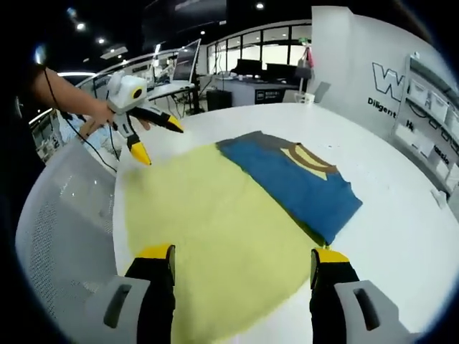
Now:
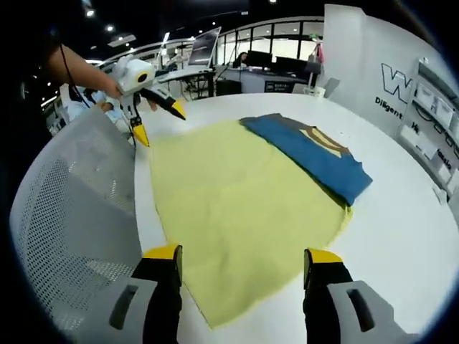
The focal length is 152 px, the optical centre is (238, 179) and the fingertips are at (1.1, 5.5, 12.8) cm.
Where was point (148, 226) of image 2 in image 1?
[124, 263]
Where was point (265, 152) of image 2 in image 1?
[240, 181]
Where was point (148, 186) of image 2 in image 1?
[123, 222]
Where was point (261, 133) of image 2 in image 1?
[236, 160]
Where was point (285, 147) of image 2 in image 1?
[259, 176]
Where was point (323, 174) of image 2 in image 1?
[301, 207]
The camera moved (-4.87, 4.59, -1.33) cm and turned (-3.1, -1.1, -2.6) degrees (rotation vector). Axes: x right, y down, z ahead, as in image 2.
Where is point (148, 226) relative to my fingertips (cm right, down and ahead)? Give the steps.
Same point in image 1: (124, 263)
Lens distortion: too large to triangulate
Depth by eye: about 17.1 cm
Right of the camera: about -12.0 cm
Down from the camera: about 6.3 cm
Offset = (right, down, depth) - fingertips = (-12.0, 6.3, 17.1) - (1.1, 5.5, 12.8) = (-13.1, 0.8, 4.3) cm
Between the fingers? no
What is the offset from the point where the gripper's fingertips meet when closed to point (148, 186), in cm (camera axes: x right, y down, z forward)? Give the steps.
Same point in image 1: (123, 222)
Lens distortion: too large to triangulate
Depth by eye: about 22.1 cm
Right of the camera: about -15.0 cm
Down from the camera: about 1.3 cm
Offset = (right, down, depth) - fingertips = (-15.0, 1.3, 22.1) - (1.1, 5.5, 12.8) = (-16.1, -4.2, 9.3) cm
Between the fingers? no
